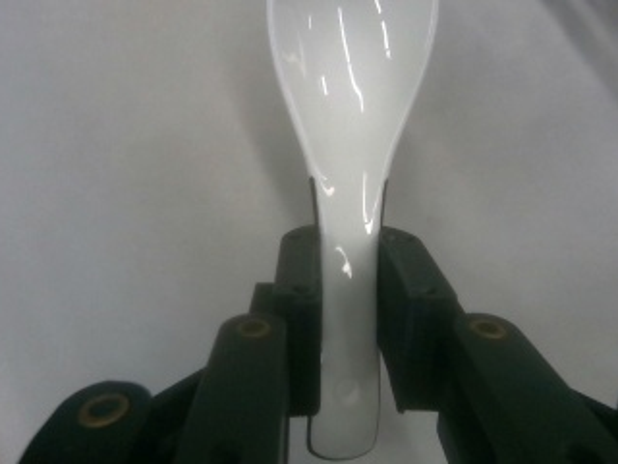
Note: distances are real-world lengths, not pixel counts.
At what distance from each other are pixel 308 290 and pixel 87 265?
9.8cm

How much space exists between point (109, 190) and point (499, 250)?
130 millimetres

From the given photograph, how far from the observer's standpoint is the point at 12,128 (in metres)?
0.15

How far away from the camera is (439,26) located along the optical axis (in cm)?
14.5

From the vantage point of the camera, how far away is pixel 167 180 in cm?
14.2

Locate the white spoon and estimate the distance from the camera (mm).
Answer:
[350, 116], 87 mm

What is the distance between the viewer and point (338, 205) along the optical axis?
0.09m

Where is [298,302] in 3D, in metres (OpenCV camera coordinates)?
(-0.002, 0.012, 0.071)

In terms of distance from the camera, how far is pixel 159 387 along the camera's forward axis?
0.429 ft

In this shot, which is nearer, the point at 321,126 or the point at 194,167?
the point at 321,126

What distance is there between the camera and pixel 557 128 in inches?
5.37

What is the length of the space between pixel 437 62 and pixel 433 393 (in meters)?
0.11

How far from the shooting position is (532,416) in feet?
0.16

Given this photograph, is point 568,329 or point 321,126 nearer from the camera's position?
point 321,126

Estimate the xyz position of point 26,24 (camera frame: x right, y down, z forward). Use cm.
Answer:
(-10.5, -7.7, 15.5)

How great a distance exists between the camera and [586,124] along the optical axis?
136mm

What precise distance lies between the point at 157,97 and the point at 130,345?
8.4cm
